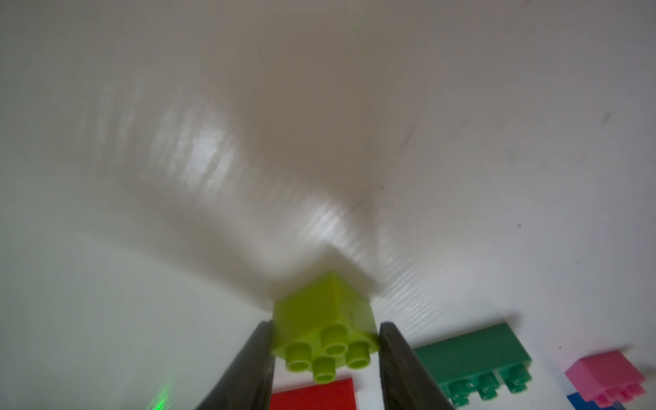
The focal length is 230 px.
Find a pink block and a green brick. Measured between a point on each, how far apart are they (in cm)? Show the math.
Pink block: pixel (593, 373), depth ≈ 17.4 cm
Green brick: pixel (324, 323), depth ≈ 7.8 cm
Offset in the image plane ≈ 22.0 cm
Depth offset = 17.4 - 7.8 = 9.6 cm
Total distance = sqrt(offset in the image plane^2 + depth offset^2) = sqrt(22.0^2 + 9.6^2) = 24.0 cm
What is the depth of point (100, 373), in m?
0.115
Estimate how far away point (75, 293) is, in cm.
8.1
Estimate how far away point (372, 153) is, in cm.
6.4
